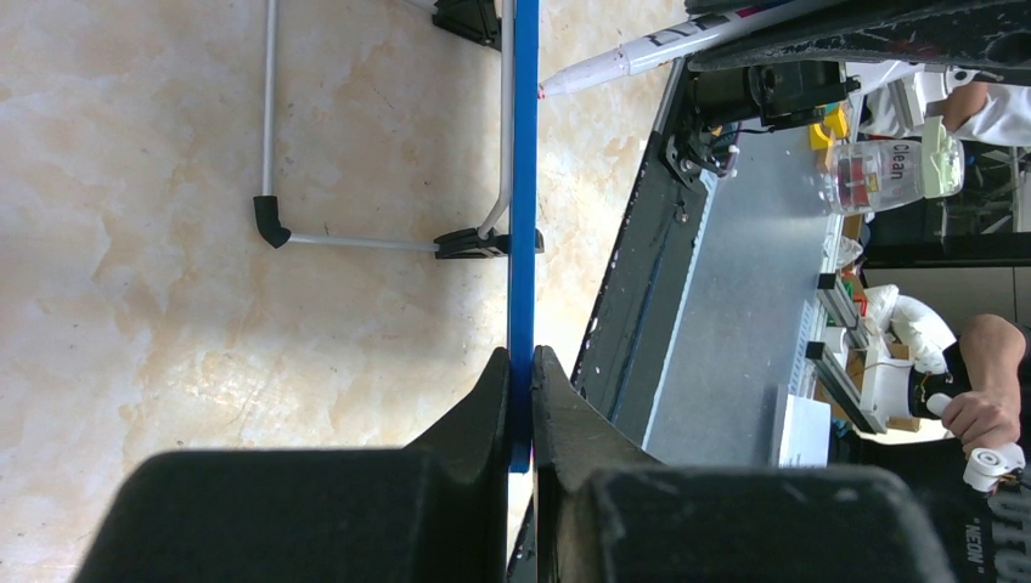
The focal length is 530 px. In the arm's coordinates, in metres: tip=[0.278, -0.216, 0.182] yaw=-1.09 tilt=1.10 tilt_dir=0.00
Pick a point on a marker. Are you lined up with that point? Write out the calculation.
Marker: at (706, 30)
Going straight down, the gripper lands at: (303, 337)
Error right in the picture ≈ 0.043 m
Error up in the picture ≈ 0.098 m
Picture right, in the arm's axes = (cos(yaw), sin(yaw)) = (cos(-1.09), sin(-1.09)) = (0.462, -0.887)
Picture up, in the arm's axes = (-sin(yaw), cos(yaw)) = (0.887, 0.462)
Move = error right * picture right + error up * picture up = 0.043 * (0.462, -0.887) + 0.098 * (0.887, 0.462) = (0.107, 0.007) m
New position = tip + move = (0.278, -0.216) + (0.107, 0.007) = (0.385, -0.209) m
Length of the move = sqrt(0.107^2 + 0.007^2) = 0.107 m
Lined up (within 0.02 m)? 0.107 >= 0.02, so no
